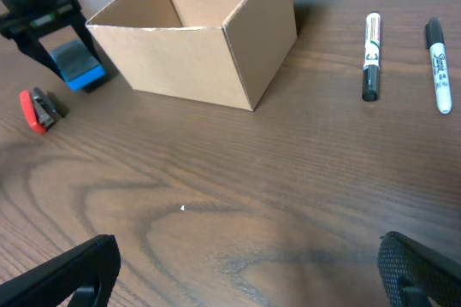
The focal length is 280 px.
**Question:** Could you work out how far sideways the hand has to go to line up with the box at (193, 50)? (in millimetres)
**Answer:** left: 48 millimetres

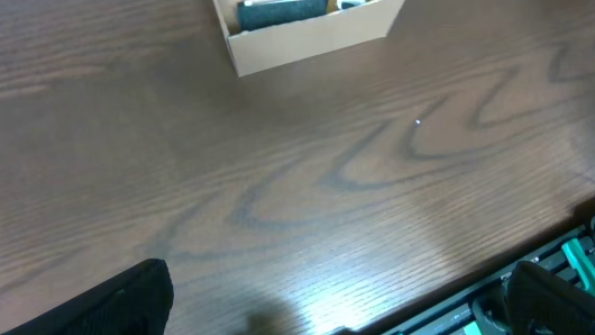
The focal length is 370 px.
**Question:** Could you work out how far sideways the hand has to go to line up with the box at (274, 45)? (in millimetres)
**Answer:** left: 64 millimetres

